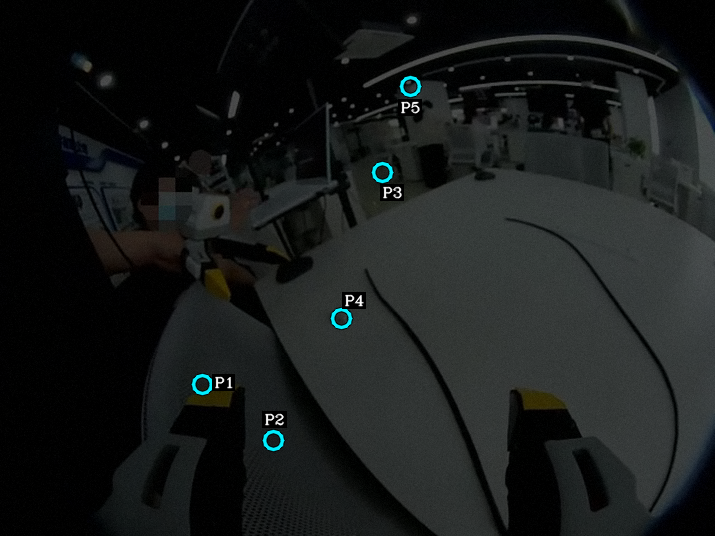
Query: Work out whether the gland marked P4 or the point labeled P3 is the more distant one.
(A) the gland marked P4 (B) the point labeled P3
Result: B
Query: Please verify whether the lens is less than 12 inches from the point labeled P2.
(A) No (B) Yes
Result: B
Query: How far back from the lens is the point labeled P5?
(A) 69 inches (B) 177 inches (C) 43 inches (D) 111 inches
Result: B
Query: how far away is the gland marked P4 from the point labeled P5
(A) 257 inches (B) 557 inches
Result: A
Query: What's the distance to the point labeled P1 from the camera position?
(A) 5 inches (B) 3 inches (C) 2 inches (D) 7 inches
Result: D
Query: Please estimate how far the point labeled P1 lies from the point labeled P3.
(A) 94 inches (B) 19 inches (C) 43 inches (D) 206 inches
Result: D
